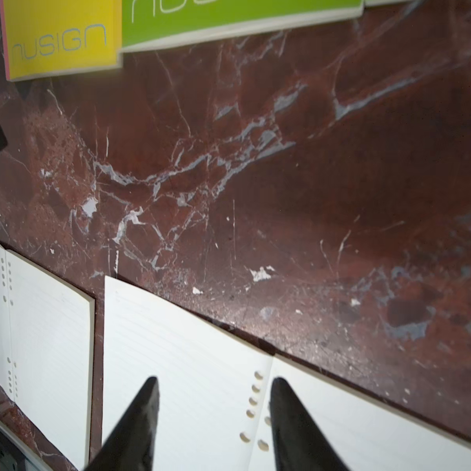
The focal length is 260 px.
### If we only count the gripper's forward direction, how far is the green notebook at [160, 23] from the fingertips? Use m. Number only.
0.127

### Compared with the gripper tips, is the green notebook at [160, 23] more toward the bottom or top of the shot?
top

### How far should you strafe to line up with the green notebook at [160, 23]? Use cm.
left by 3.3

